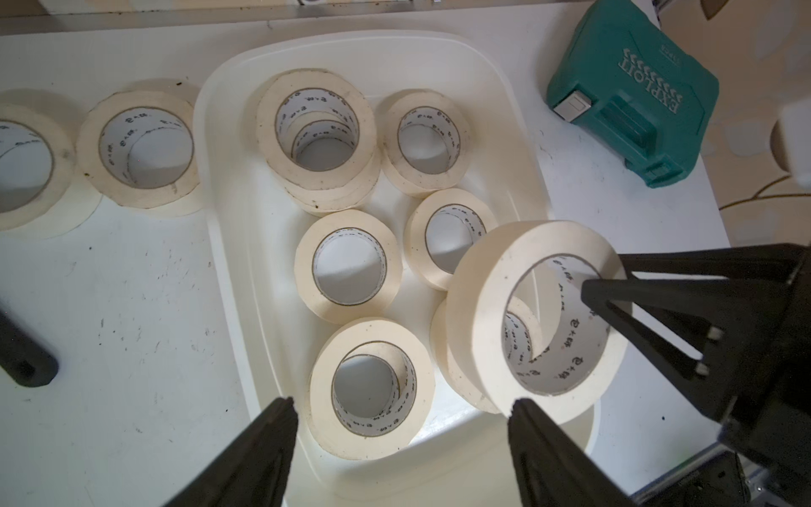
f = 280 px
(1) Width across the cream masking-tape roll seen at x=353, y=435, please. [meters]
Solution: Something like 0.116m.
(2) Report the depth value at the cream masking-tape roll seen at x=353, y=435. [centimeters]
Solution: Somewhere near 25.4cm.
